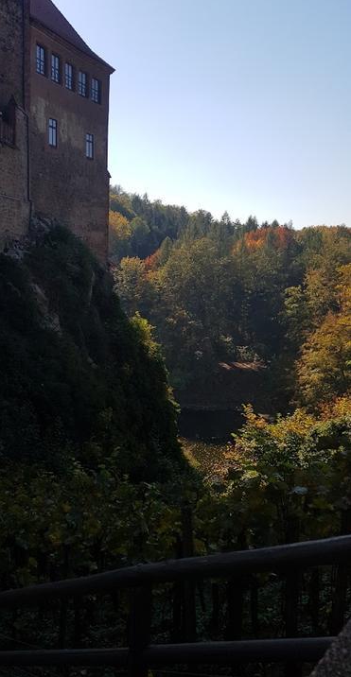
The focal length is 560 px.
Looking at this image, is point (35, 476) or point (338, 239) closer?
point (35, 476)

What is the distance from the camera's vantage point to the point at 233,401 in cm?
5684

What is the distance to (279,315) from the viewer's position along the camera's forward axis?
62.4 metres

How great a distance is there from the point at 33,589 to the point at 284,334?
200 feet

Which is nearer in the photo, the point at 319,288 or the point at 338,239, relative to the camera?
the point at 319,288

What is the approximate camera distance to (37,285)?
72.9 ft

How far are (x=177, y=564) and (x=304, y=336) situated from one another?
54930mm

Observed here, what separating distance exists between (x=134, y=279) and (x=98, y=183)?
36.7m

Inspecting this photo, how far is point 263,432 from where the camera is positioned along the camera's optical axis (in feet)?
82.5

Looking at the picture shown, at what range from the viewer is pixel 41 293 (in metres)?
22.1

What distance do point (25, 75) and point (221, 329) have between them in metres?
42.3

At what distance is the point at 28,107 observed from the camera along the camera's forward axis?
78.5 ft

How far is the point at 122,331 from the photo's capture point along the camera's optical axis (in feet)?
85.2

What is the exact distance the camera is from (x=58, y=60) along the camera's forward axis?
85.1ft

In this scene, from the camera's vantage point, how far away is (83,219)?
28891 millimetres

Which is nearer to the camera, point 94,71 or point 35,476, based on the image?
point 35,476

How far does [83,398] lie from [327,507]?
15313mm

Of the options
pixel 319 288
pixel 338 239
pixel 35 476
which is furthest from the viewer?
pixel 338 239

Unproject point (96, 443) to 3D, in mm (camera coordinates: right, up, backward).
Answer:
(-2617, -3516, -18641)

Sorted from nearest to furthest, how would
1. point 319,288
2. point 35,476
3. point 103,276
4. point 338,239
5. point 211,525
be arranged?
point 211,525 < point 35,476 < point 103,276 < point 319,288 < point 338,239

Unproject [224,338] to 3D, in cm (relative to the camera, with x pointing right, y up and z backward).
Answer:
(547, 5, -6222)

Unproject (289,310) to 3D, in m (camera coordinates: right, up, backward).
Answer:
(12.12, 2.98, -59.72)

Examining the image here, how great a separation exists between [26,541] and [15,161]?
18.4 meters
